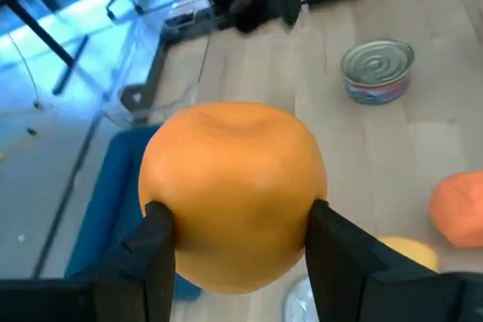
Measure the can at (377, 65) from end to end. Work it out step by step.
True span ≈ 8.8 cm
Edges: (377, 40), (377, 104)
Apparent span = 104 − 40 = 64 px
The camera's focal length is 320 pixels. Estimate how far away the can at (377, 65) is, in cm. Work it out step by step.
Depth = focal length × true span / apparent span = 320 × 8.8 / 64 = 44.0 cm
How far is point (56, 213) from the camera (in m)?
1.999
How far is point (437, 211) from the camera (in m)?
0.295
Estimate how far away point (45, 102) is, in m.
2.889
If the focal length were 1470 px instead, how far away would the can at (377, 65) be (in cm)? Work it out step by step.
Depth = focal length × true span / apparent span = 1470 × 8.8 / 64 = 202.1 cm
